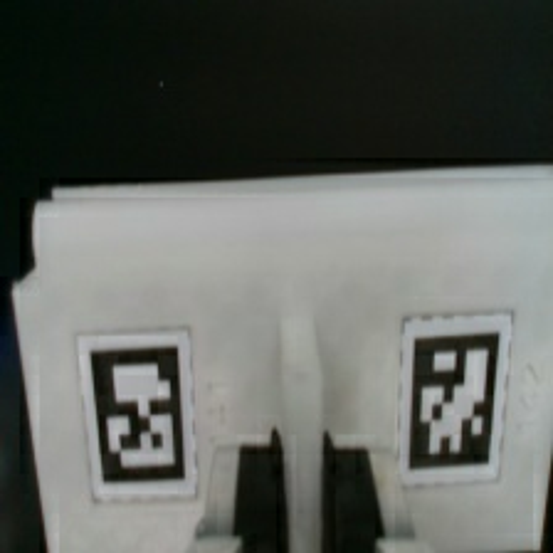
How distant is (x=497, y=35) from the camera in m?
0.134

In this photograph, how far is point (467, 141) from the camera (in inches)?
5.57

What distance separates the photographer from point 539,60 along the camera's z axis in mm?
130

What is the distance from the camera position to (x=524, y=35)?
131 millimetres
